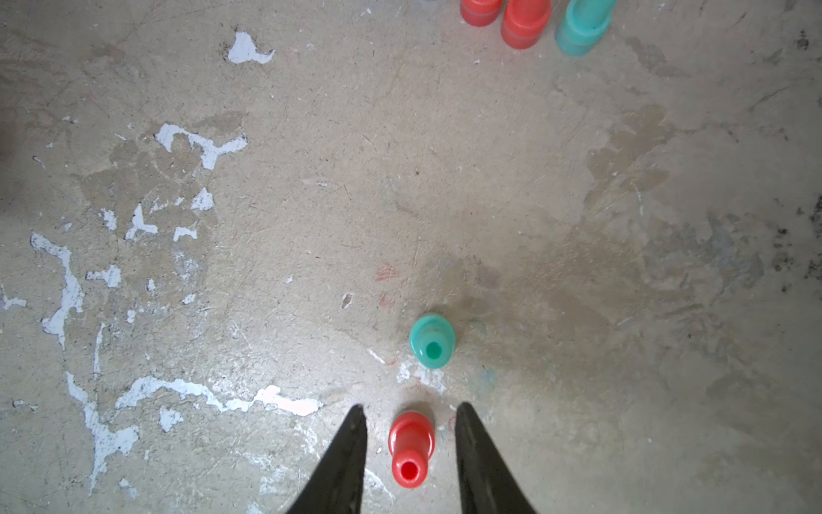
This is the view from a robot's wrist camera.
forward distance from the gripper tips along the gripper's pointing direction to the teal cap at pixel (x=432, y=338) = 4.6 centimeters
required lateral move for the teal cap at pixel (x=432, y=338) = right
